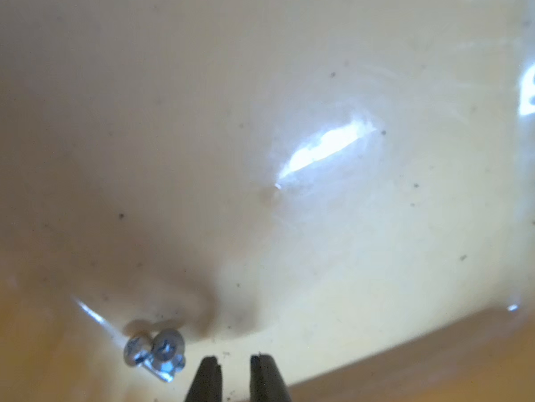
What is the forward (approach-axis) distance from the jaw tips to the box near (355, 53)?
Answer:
0.007m
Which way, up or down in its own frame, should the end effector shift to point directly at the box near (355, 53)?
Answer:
up
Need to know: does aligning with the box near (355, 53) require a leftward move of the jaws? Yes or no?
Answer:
no
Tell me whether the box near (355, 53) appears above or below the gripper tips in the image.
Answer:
above
